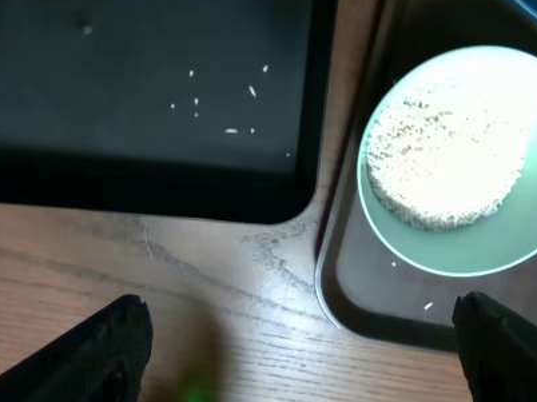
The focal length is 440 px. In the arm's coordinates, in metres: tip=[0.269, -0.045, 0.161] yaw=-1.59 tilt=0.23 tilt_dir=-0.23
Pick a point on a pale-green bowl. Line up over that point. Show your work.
Pale-green bowl: pixel (474, 250)
Spot straight below the gripper: (283, 157)
Offset right in the picture: about 0.109 m
Offset up in the picture: about -0.049 m
Picture right, in the arm's axes = (cos(yaw), sin(yaw)) = (cos(-1.59), sin(-1.59)) = (-0.019, -1.000)
Picture up, in the arm's axes = (-sin(yaw), cos(yaw)) = (1.000, -0.019)
Move = offset right * picture right + offset up * picture up = 0.109 * (-0.019, -1.000) + (-0.049) * (1.000, -0.019) = (-0.051, -0.108) m
New position = tip + move = (0.269, -0.045) + (-0.051, -0.108) = (0.218, -0.153) m
Length of the move = sqrt((-0.051)^2 + (-0.108)^2) = 0.119 m
Lined up before the move (within 0.02 m)? 0.119 >= 0.02, so no
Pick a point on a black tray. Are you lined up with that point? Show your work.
Black tray: pixel (47, 24)
Spot straight below the gripper: (283, 157)
Offset right in the picture: about -0.129 m
Offset up in the picture: about 0.075 m
Picture right, in the arm's axes = (cos(yaw), sin(yaw)) = (cos(-1.59), sin(-1.59)) = (-0.019, -1.000)
Picture up, in the arm's axes = (-sin(yaw), cos(yaw)) = (1.000, -0.019)
Move = offset right * picture right + offset up * picture up = -0.129 * (-0.019, -1.000) + 0.075 * (1.000, -0.019) = (0.077, 0.128) m
New position = tip + move = (0.269, -0.045) + (0.077, 0.128) = (0.346, 0.083) m
Length of the move = sqrt(0.077^2 + 0.128^2) = 0.149 m
Lined up (within 0.02 m)? 0.149 >= 0.02, so no
